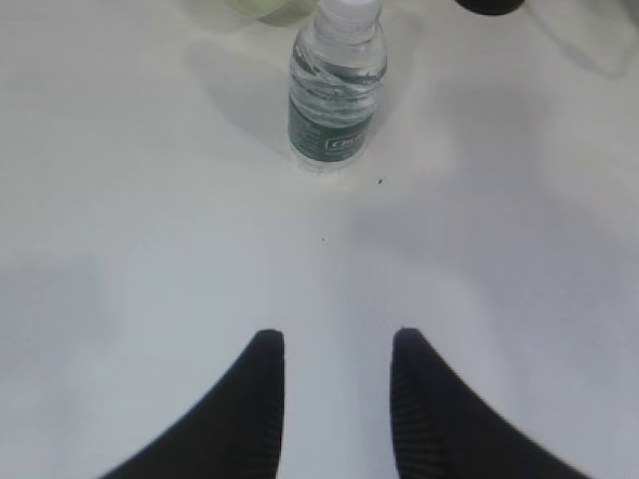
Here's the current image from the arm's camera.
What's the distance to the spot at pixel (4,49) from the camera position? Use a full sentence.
In this image, the depth of the spot at pixel (4,49) is roughly 16.9 inches.
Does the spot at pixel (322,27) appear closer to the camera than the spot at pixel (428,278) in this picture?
yep
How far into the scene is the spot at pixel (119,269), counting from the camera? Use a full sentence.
The distance between the lens and the spot at pixel (119,269) is 15.2 inches.
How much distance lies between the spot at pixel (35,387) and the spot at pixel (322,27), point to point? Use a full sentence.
The Euclidean distance from the spot at pixel (35,387) to the spot at pixel (322,27) measures 11.6 inches.
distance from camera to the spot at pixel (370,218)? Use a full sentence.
The distance from the camera to the spot at pixel (370,218) comes out to 16.1 inches.
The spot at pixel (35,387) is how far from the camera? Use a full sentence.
The spot at pixel (35,387) sits 14.2 inches from the camera.
